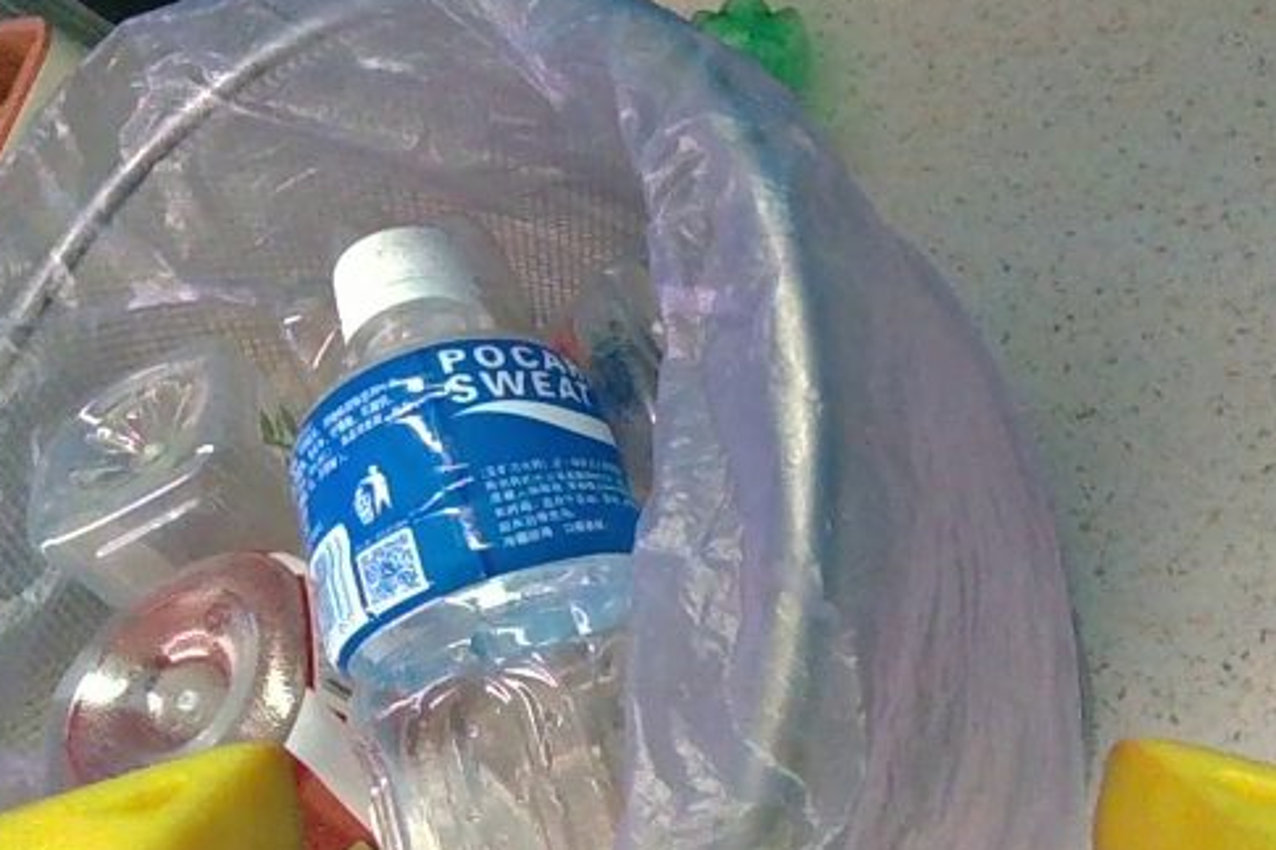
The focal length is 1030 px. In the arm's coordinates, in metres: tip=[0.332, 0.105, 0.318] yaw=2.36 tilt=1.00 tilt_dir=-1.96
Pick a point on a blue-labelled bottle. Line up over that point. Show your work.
Blue-labelled bottle: pixel (469, 535)
Going straight down, the gripper lands at: (812, 810)
Error right in the picture ~ -0.066 m
Error up in the picture ~ 0.046 m
Picture right, in the arm's axes = (cos(yaw), sin(yaw)) = (cos(2.36), sin(2.36)) = (-0.710, 0.704)
Picture up, in the arm's axes = (-sin(yaw), cos(yaw)) = (-0.704, -0.710)
Move = error right * picture right + error up * picture up = -0.066 * (-0.710, 0.704) + 0.046 * (-0.704, -0.710) = (0.014, -0.079) m
Target = tip + move = (0.332, 0.105) + (0.014, -0.079) = (0.346, 0.026) m
Distance to move = sqrt(0.014**2 + (-0.079)**2) = 0.080 m
Lined up before moving (within 0.02 m)? 0.080 >= 0.02, so no
